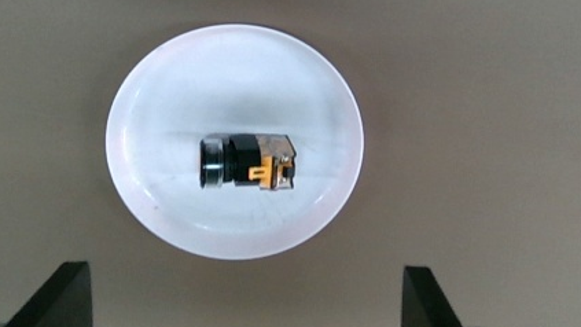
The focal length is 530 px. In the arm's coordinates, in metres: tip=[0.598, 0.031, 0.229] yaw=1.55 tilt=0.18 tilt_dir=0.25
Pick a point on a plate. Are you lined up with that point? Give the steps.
Plate: pixel (223, 77)
Where the gripper would land: (251, 77)
Offset right in the picture ~ -0.020 m
Offset up in the picture ~ 0.001 m
Picture right, in the arm's axes = (cos(yaw), sin(yaw)) = (cos(1.55), sin(1.55)) = (0.021, 1.000)
Picture up, in the arm's axes = (-sin(yaw), cos(yaw)) = (-1.000, 0.021)
Move = offset right * picture right + offset up * picture up = -0.020 * (0.021, 1.000) + 0.001 * (-1.000, 0.021) = (-0.001, -0.020) m
New position = tip + move = (0.598, 0.031) + (-0.001, -0.020) = (0.597, 0.011) m
Distance to move = sqrt((-0.001)**2 + (-0.020)**2) = 0.02002 m
Lined up (within 0.02 m)? 0.02002 >= 0.02, so no
